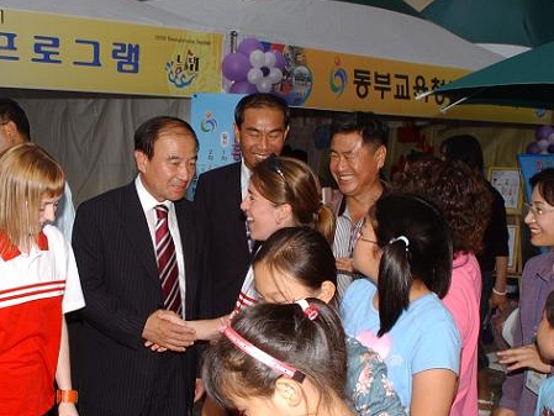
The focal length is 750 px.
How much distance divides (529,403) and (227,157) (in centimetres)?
313

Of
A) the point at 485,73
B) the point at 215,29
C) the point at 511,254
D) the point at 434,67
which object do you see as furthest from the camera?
the point at 511,254

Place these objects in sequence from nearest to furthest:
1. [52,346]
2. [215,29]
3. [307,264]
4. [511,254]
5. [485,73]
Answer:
1. [307,264]
2. [52,346]
3. [485,73]
4. [215,29]
5. [511,254]

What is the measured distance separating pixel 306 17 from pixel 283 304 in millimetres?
6250

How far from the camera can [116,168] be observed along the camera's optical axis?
7.92m

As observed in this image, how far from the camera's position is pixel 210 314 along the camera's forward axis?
3304 mm

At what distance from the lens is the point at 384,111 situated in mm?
7282

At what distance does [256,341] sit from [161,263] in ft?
4.68

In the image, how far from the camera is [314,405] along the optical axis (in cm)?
164

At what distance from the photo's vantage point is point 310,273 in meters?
2.10

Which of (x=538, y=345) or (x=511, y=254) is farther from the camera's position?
(x=511, y=254)

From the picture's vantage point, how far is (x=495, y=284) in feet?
19.5

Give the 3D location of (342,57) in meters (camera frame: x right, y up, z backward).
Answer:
(0.55, 1.32, -6.85)

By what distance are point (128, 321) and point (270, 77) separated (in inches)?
137

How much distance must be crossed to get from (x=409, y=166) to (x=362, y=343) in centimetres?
166

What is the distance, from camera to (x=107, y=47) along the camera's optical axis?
5327 mm

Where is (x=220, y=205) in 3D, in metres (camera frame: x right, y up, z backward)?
(-0.27, 0.01, -3.50)

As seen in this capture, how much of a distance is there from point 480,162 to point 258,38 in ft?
6.29

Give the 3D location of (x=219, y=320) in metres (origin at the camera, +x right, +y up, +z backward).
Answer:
(-0.23, -0.44, -2.95)

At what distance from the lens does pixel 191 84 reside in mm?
5723

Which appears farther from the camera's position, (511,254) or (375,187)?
(511,254)

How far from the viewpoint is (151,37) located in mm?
5543
